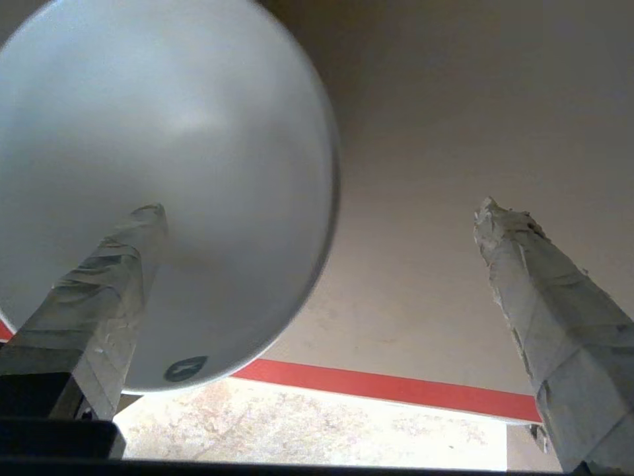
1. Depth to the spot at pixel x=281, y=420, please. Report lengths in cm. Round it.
Somewhere near 69 centimeters.
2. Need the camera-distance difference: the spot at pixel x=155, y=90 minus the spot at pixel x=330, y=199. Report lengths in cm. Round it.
By about 4 centimeters.
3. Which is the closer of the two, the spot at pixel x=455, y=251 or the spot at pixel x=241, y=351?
The spot at pixel x=241, y=351 is closest.
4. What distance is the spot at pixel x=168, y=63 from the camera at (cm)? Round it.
Roughly 15 centimeters.
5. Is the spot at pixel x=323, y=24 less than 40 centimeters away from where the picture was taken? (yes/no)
yes
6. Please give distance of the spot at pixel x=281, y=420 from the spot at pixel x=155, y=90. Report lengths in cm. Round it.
It comes to 65 centimeters.
